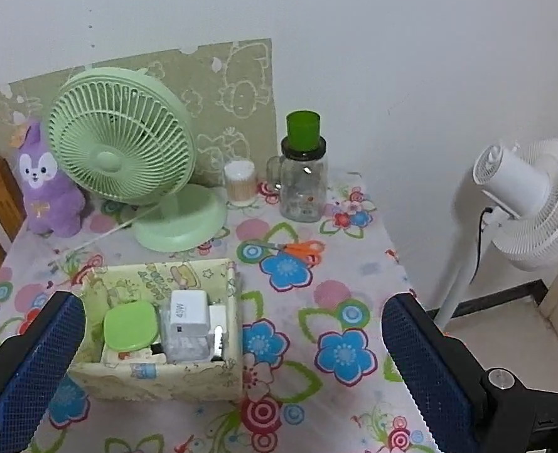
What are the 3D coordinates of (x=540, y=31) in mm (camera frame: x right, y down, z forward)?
(601, -405, 633)

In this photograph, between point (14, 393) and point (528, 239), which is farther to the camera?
point (528, 239)

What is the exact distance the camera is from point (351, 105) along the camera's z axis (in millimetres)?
703

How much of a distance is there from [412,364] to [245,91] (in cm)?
62.8

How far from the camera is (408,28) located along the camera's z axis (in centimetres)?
61.2

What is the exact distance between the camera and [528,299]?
4.410ft

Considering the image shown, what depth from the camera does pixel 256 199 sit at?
731 mm

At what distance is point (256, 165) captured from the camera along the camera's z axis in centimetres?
75.7

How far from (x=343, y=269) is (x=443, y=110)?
1.367ft

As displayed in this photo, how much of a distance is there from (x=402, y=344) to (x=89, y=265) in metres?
0.623

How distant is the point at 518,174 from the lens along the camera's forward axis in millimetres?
650

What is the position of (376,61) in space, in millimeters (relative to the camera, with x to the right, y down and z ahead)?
(187, -297, 649)

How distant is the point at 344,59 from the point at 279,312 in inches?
17.56

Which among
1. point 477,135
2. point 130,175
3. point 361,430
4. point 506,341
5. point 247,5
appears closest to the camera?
point 361,430

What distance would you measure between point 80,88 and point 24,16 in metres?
0.277

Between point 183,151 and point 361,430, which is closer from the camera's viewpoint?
point 361,430

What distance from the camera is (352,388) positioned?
0.446 metres

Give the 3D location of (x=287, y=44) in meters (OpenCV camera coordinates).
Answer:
(0.020, -0.308, 0.608)

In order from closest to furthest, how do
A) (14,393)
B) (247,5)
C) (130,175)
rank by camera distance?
(14,393)
(130,175)
(247,5)

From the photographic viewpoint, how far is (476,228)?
0.991 meters

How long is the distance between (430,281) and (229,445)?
2.909ft

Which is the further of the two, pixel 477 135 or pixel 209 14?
pixel 477 135

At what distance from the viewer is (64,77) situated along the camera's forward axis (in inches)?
22.51
